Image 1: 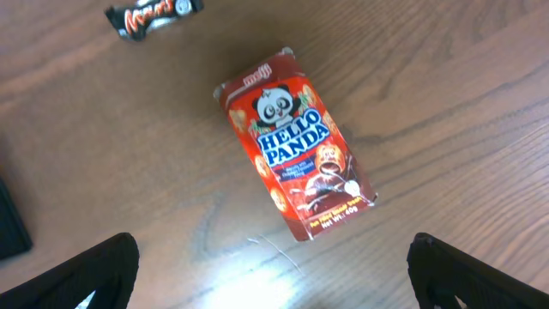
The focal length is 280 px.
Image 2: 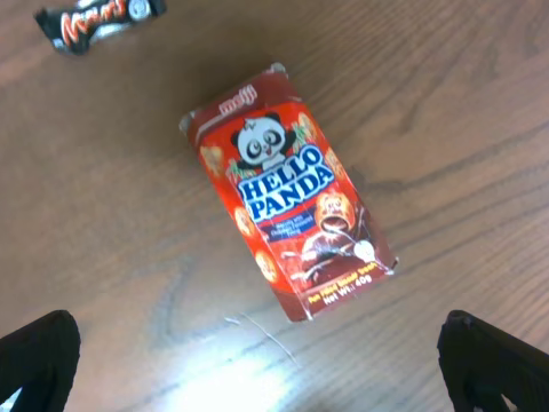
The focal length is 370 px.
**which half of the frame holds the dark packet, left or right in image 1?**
Left

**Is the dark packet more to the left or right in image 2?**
Left

